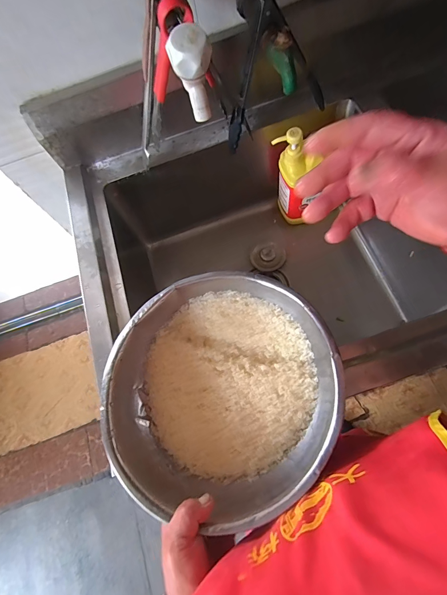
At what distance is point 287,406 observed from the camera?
0.419 metres

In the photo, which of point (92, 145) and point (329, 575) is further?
point (92, 145)

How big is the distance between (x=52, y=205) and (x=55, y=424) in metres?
1.068

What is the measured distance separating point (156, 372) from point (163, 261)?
1.436 feet

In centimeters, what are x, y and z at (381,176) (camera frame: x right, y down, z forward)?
(10.4, -7.9, 21.2)

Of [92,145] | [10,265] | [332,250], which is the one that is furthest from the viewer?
[10,265]

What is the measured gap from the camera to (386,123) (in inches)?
8.41

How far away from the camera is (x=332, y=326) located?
798mm

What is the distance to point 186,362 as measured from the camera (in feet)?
1.514

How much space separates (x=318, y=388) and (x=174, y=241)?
58.0 cm

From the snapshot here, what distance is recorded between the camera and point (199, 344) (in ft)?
1.560

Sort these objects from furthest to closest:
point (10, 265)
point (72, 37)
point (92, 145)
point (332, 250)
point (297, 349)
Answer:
point (10, 265) > point (332, 250) > point (92, 145) > point (72, 37) > point (297, 349)

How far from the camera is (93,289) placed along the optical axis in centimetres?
56.4

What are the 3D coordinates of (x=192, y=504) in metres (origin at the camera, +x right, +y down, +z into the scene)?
(-0.032, 0.214, 0.333)

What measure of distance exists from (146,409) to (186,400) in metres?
0.061

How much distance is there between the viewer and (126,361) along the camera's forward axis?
1.420 ft

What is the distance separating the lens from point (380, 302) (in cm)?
74.5

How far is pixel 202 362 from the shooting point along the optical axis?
1.500 ft

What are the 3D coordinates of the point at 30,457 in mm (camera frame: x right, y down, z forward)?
(-846, 701, 1412)

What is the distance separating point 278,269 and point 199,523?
588 millimetres

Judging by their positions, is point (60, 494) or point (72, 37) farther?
point (60, 494)

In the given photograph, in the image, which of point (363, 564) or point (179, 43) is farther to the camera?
point (179, 43)

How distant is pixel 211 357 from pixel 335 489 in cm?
22.1
